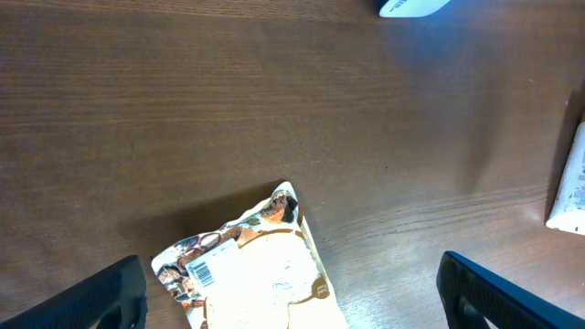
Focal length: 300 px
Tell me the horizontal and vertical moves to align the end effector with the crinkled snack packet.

left by 50 millimetres and down by 151 millimetres

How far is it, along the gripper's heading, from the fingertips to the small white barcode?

approximately 129 millimetres

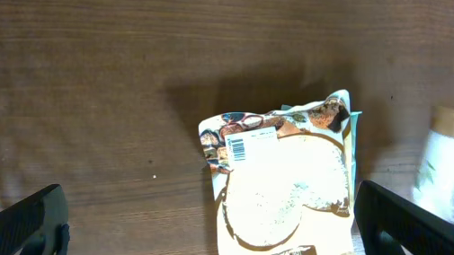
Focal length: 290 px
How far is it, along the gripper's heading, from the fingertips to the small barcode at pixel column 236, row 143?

approximately 154 millimetres

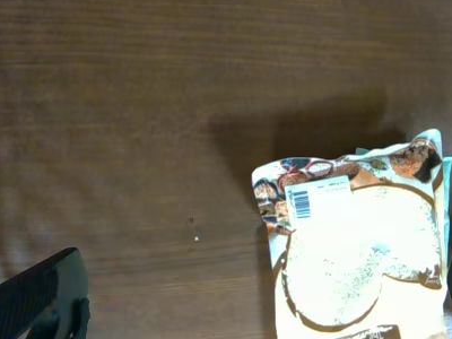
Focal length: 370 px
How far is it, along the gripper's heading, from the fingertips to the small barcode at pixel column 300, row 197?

approximately 159 millimetres

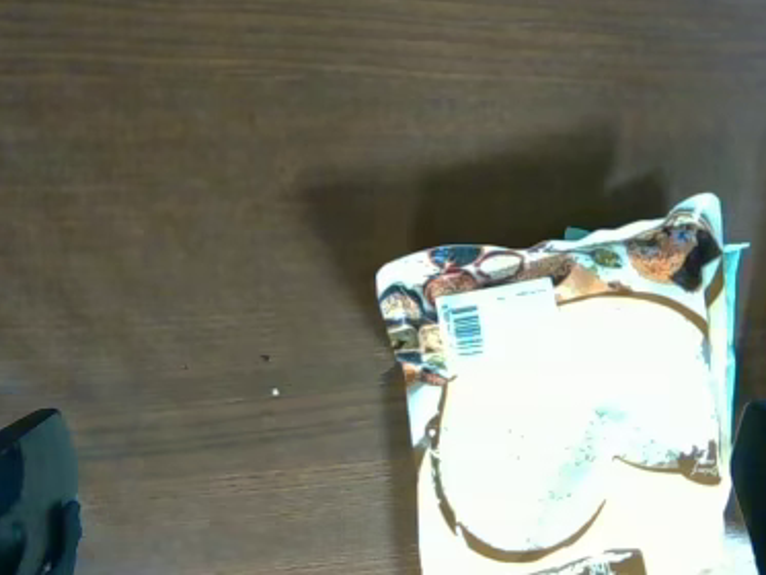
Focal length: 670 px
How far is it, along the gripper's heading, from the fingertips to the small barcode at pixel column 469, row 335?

approximately 158 millimetres

